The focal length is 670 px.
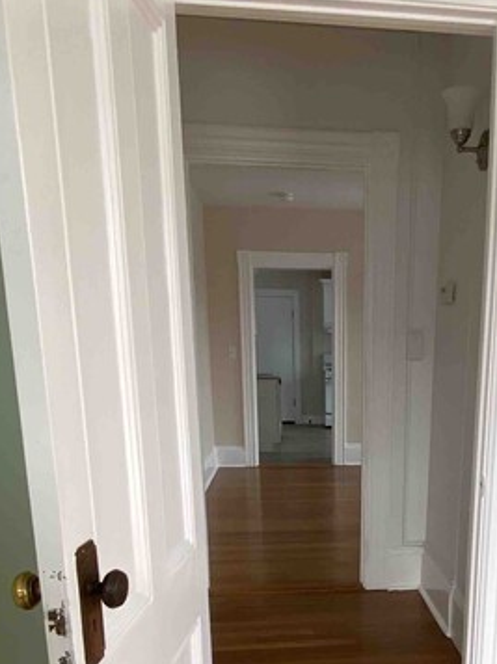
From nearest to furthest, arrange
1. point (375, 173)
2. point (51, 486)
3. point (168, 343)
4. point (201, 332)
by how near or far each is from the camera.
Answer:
point (51, 486) → point (168, 343) → point (375, 173) → point (201, 332)

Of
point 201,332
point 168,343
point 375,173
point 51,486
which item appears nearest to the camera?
point 51,486

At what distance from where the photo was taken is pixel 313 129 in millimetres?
3422

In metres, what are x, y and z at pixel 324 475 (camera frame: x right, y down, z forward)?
(0.73, 1.40, 6.31)

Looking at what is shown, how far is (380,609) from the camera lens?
3.02m

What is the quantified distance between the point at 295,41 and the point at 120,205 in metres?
2.42

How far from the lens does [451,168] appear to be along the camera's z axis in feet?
10.4

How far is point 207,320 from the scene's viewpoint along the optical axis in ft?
22.1

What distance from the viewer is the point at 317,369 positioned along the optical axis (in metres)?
11.6

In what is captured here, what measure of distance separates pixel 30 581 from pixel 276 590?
2632 millimetres

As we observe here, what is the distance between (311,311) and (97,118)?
1064cm

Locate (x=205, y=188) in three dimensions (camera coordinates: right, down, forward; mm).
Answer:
(-276, -1064, 6244)

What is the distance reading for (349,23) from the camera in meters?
1.90

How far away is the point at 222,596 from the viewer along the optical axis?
3318mm

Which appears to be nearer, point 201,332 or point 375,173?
point 375,173

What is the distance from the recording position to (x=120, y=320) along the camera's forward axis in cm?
127

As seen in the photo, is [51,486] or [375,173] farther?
[375,173]

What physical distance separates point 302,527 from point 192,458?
3.03 meters

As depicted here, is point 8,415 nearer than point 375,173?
Yes

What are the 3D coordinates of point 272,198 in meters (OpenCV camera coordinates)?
(0.29, -1.07, 6.53)

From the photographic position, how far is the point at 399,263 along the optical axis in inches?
131

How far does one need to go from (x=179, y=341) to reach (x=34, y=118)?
758 millimetres

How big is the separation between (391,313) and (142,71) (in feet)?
6.53
